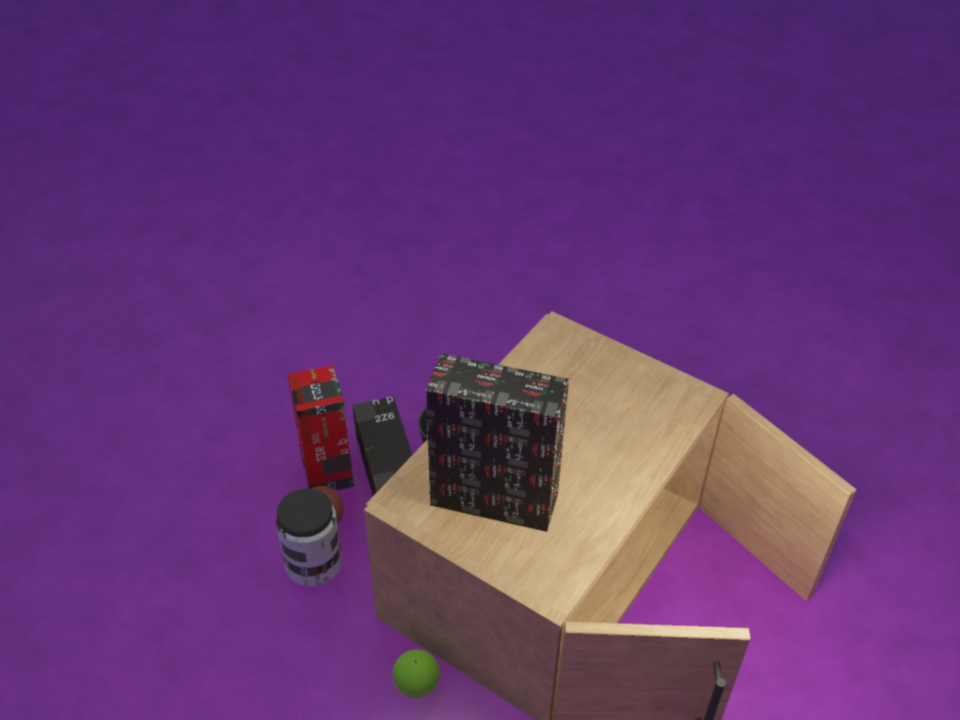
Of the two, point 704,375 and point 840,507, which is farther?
point 704,375

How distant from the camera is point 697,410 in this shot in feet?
4.860

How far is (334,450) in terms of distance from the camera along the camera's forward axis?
1.627 meters

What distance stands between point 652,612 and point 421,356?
0.609 metres

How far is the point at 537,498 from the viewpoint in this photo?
1.298 metres

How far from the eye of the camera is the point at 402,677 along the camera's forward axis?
1.424 metres

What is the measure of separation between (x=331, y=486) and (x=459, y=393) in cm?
53.7

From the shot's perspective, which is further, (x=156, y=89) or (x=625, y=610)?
(x=156, y=89)

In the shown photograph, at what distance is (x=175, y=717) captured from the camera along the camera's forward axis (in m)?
1.435

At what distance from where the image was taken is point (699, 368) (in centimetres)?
188.4

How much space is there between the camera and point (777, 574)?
5.212 ft

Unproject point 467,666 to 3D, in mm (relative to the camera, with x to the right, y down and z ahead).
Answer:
(-17, 407, 1461)

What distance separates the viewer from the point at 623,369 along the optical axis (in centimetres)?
153.4

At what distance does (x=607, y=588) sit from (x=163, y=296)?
3.211 feet

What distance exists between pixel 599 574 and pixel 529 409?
0.812 feet

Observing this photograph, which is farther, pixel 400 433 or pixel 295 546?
pixel 400 433

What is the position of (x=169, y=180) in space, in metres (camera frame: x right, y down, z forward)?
(-0.633, -0.366, 2.244)

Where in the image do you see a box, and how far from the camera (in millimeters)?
(495, 440), 1244 millimeters
